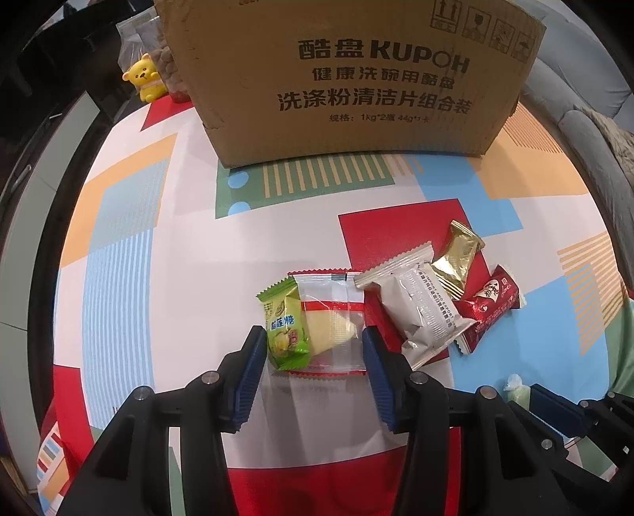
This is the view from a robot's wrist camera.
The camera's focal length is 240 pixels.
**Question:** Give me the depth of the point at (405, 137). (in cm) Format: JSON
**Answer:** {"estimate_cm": 15.3}

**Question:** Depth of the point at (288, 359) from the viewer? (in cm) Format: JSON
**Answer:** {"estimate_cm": 10.8}

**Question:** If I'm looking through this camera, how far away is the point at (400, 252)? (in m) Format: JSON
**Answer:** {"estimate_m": 0.146}

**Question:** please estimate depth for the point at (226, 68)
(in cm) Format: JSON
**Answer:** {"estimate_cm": 9.0}

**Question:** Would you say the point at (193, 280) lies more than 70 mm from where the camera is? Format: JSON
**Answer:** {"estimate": true}

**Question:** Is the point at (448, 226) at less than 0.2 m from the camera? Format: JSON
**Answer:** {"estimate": true}

